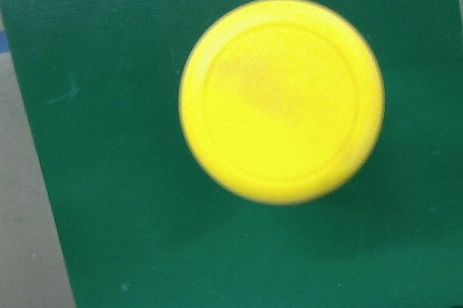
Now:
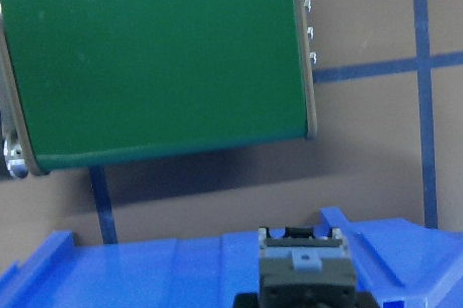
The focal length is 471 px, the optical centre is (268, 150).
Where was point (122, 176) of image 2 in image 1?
out of view
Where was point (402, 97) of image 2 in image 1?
out of view
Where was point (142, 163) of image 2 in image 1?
out of view
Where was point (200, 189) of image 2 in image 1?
out of view
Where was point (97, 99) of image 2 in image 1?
out of view
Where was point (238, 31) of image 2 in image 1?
out of view
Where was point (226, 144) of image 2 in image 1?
out of view
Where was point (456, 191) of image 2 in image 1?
out of view
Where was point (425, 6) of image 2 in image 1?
out of view
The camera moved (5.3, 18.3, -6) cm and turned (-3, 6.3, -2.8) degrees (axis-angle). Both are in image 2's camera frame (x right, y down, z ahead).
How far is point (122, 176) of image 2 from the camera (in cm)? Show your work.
In image 1: out of view, so can't triangulate
Depth by eye ≈ 32.9 cm
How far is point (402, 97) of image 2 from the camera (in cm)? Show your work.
In image 1: out of view, so can't triangulate
Depth by eye ≈ 34.0 cm
